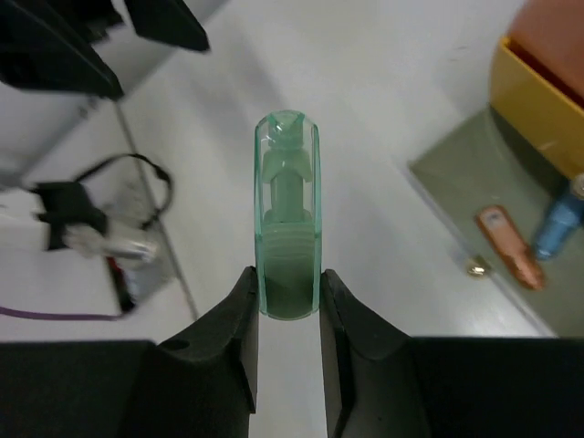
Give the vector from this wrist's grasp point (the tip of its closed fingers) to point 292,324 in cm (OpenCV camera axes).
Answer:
(-0.5, 10.4, 29.9)

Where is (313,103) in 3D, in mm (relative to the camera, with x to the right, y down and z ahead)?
(21, -167, 498)

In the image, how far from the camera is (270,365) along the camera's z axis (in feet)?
1.473

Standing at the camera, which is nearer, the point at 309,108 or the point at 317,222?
the point at 317,222

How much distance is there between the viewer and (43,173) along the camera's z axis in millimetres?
724

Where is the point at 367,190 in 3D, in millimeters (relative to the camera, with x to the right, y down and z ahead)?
(84, -41, 442)

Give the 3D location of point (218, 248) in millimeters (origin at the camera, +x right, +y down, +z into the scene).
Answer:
(-115, 36, 517)

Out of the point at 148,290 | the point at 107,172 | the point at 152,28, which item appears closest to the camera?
the point at 152,28

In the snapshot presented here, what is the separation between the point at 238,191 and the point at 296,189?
413 millimetres

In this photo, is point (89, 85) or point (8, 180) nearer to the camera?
point (89, 85)

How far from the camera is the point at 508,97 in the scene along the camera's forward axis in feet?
0.884

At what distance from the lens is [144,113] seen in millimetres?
643

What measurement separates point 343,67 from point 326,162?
13.7cm

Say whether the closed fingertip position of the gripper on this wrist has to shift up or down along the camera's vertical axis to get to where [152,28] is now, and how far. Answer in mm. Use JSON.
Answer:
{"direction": "up", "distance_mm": 153}

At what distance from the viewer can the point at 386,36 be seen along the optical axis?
47.1cm

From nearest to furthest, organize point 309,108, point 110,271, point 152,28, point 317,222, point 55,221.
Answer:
point 317,222 < point 152,28 < point 55,221 < point 309,108 < point 110,271

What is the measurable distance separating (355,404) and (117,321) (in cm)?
60.1

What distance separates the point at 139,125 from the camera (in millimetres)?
642

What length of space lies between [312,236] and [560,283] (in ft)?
1.002

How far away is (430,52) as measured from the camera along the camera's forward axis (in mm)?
442

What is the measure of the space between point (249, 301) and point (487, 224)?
31.0cm

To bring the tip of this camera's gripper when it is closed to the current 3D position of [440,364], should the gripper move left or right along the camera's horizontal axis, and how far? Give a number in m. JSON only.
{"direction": "right", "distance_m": 0.016}

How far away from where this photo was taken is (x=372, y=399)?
54mm

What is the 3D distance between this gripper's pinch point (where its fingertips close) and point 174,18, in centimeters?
18.5

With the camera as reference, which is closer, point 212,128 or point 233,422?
point 233,422

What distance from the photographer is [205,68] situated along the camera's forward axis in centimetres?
60.1

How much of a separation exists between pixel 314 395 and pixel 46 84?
391 mm
